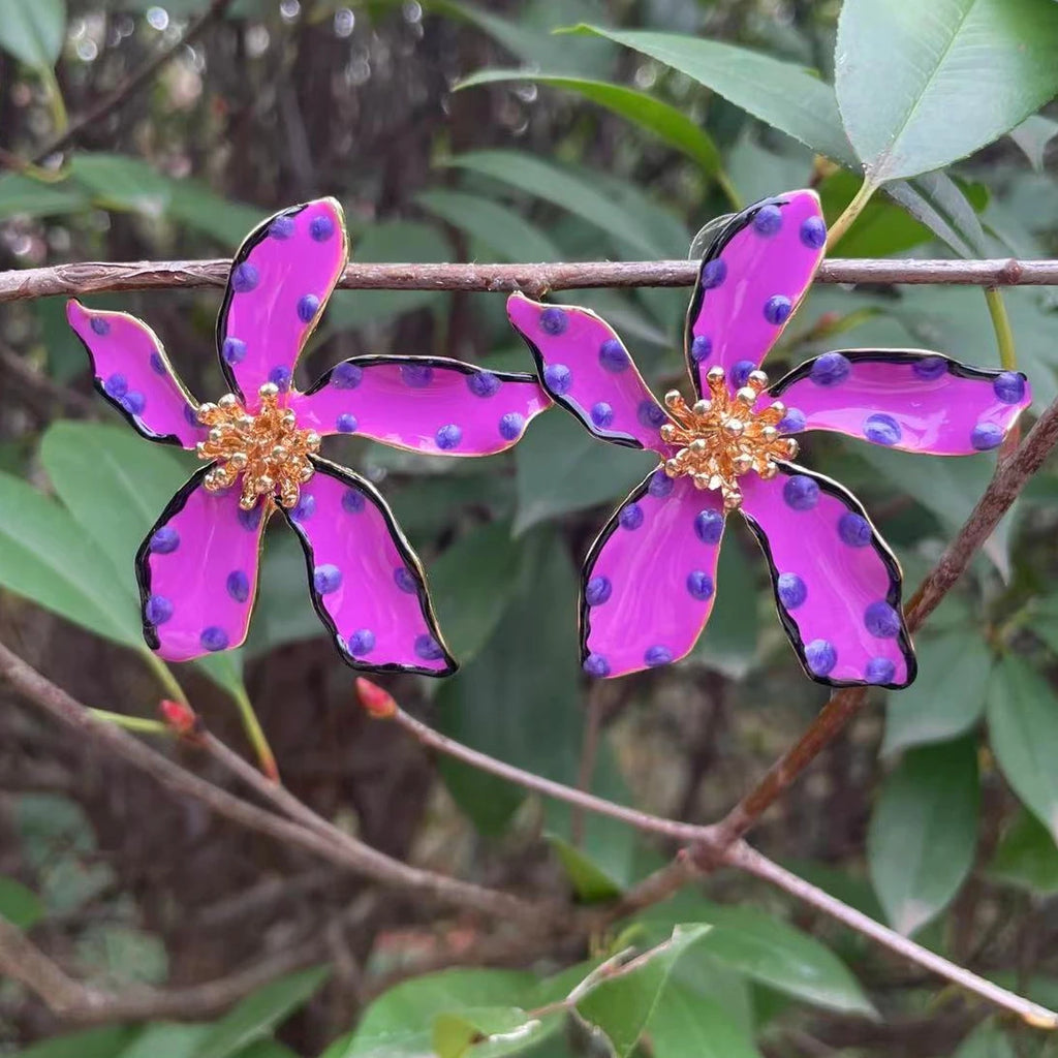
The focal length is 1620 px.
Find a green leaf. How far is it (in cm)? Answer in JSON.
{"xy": [749, 85], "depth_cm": 21.4}
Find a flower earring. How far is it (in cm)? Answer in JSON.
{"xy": [753, 457], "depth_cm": 19.4}
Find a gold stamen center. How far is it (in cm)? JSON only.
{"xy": [724, 436], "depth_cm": 19.3}
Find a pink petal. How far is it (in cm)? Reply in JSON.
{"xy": [424, 403], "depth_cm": 19.4}
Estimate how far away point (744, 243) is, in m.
0.185
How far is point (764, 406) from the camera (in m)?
0.193
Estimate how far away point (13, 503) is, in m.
0.256
